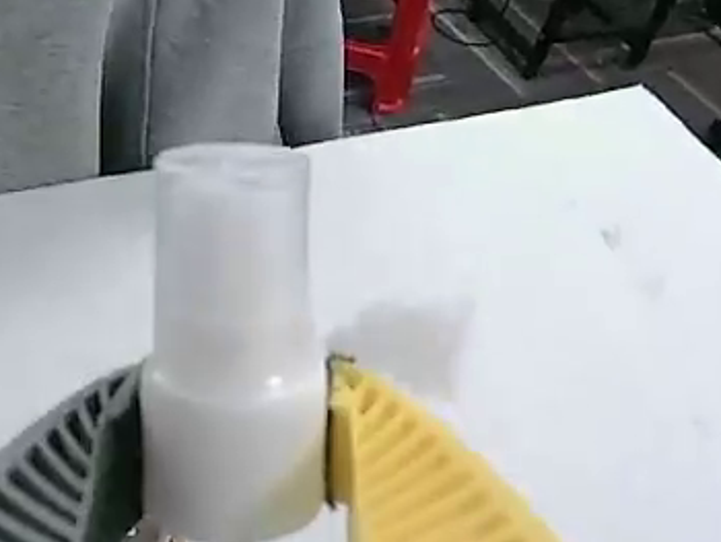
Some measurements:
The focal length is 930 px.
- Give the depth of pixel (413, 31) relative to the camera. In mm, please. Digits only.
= 1293
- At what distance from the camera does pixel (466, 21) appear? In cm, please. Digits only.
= 153.6
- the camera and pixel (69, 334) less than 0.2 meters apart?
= no
